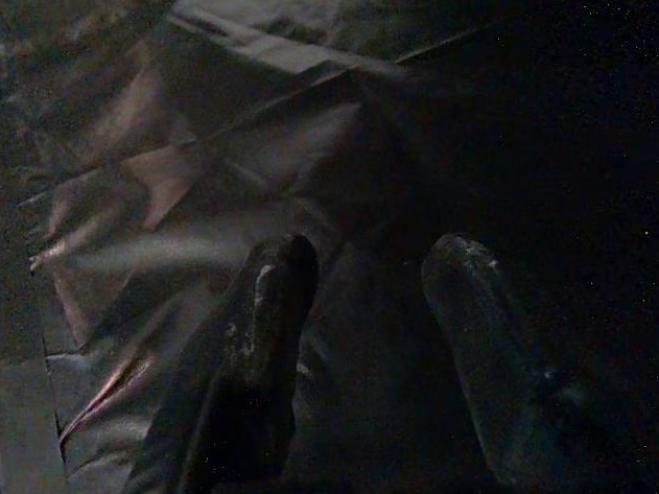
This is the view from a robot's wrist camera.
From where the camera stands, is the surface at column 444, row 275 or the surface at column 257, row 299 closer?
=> Between the surface at column 444, row 275 and the surface at column 257, row 299, the lens is nearest to the surface at column 257, row 299.
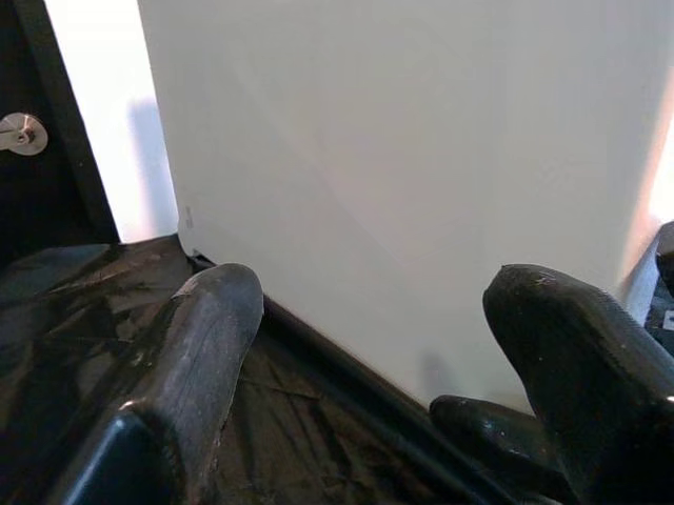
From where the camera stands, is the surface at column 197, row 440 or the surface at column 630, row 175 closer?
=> Between the surface at column 197, row 440 and the surface at column 630, row 175, the lens is nearest to the surface at column 197, row 440.
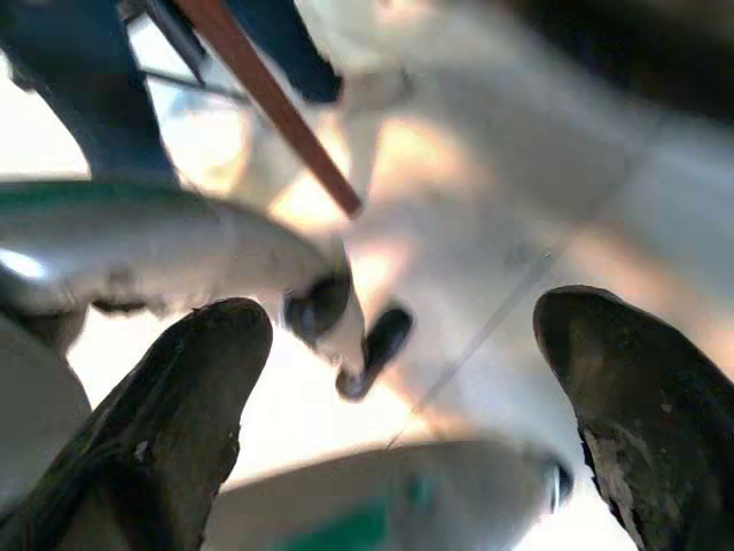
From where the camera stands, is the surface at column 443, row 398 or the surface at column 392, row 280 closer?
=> Between the surface at column 443, row 398 and the surface at column 392, row 280, the lens is nearest to the surface at column 443, row 398.
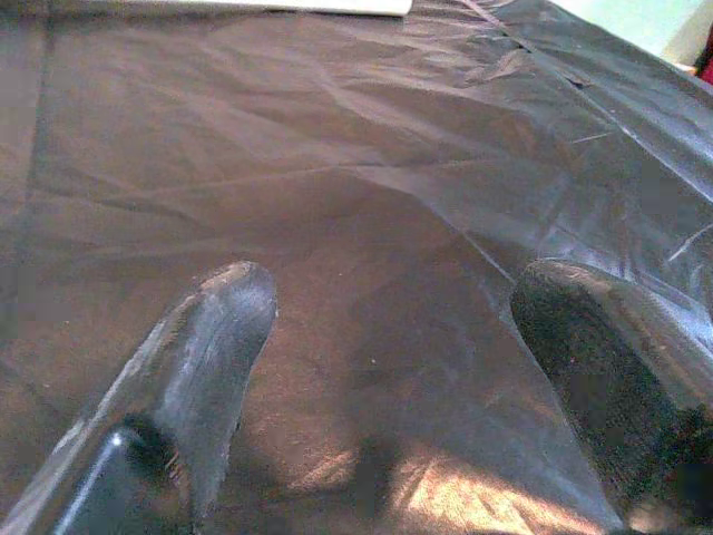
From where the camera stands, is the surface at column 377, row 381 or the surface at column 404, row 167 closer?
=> Between the surface at column 377, row 381 and the surface at column 404, row 167, the lens is nearest to the surface at column 377, row 381.
